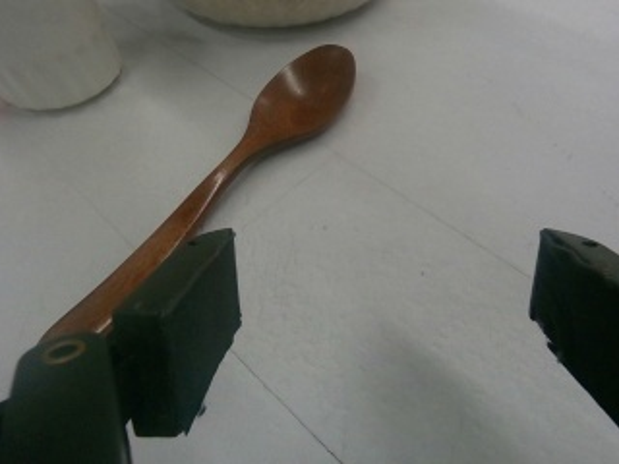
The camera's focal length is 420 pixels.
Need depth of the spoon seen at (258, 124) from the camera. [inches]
7.7 inches.

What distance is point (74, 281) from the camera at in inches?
Approximately 6.6 inches.

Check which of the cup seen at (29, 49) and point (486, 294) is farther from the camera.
The cup seen at (29, 49) is further.

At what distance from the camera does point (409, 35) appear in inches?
It's about 9.8 inches away.

